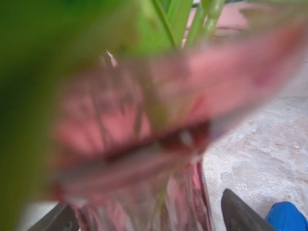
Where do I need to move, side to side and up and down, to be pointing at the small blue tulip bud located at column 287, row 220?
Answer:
Right 13.2 cm, down 8.1 cm.
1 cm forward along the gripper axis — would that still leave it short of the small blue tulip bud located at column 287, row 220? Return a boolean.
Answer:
True
